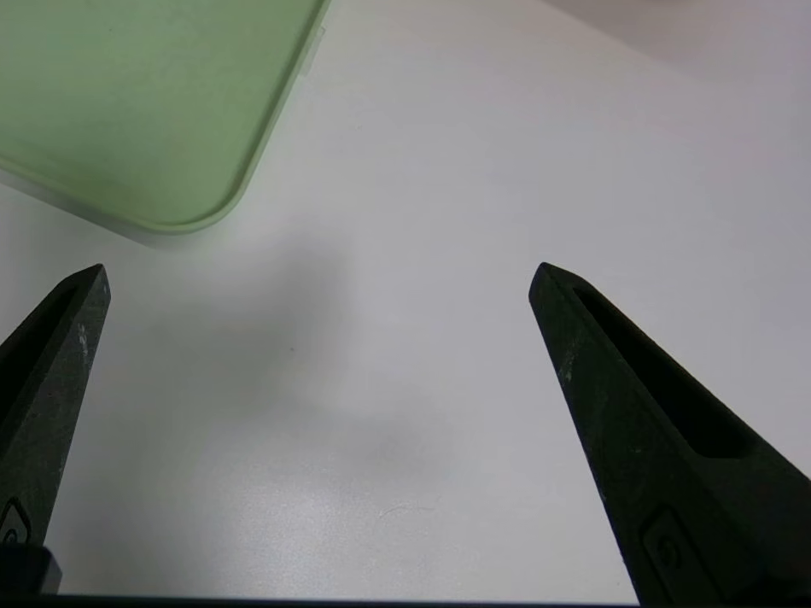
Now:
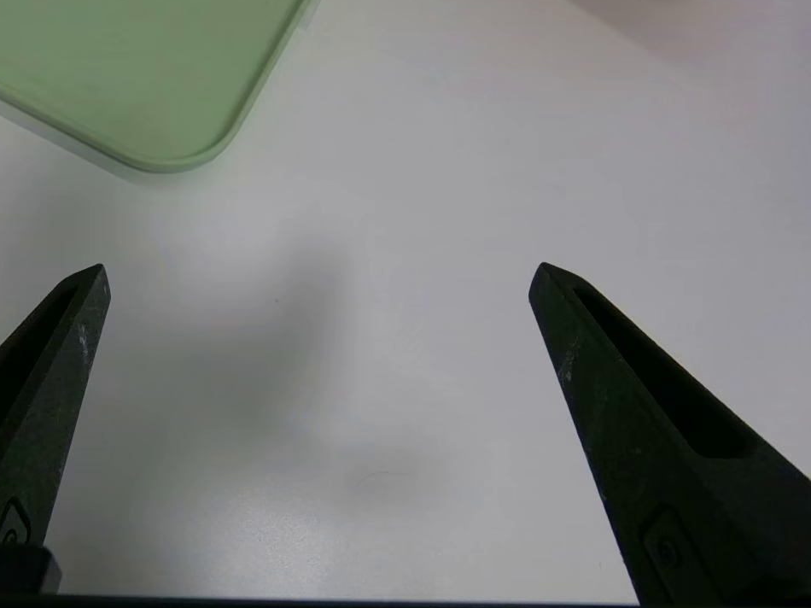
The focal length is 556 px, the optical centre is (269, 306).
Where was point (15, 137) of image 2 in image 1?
[36, 212]
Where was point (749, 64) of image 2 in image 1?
[761, 62]
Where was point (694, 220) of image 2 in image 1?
[705, 232]
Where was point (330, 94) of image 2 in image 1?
[332, 139]
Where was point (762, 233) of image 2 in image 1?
[778, 239]
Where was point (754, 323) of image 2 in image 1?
[770, 332]
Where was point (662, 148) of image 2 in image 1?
[670, 160]
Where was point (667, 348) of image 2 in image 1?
[679, 365]
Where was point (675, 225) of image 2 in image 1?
[685, 238]
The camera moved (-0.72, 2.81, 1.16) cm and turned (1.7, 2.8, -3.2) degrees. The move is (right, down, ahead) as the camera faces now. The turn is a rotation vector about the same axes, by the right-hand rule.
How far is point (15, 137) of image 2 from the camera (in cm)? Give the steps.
In image 1: (36, 212)
Lens distortion: small
Without the rotation = (36, 212) rotated by (-1.7, -2.8, 3.2) degrees = (10, 213)
Parallax in y = 213 - 137 = 76 px
Pixels from centre = 213 - 306 = -93 px
Depth = (focal length * move down - pixels from centre * move ahead) / parallax = (556 * 2.81 - (-93) * 1.16) / 76 = (1562.36 - (-107.88)) / 76 = 1670.24 / 76 = 22.0 cm
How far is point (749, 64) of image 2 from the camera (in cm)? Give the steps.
In image 1: (761, 62)
Lens distortion: small
Without the rotation = (761, 62) rotated by (-1.7, -2.8, 3.2) degrees = (721, 116)
Parallax in y = 116 - 64 = 52 px
Pixels from centre = 116 - 306 = -190 px
Depth = (focal length * move down - pixels from centre * move ahead) / parallax = (556 * 2.81 - (-190) * 1.16) / 52 = (1562.36 - (-220.4)) / 52 = 1782.76 / 52 = 34.3 cm
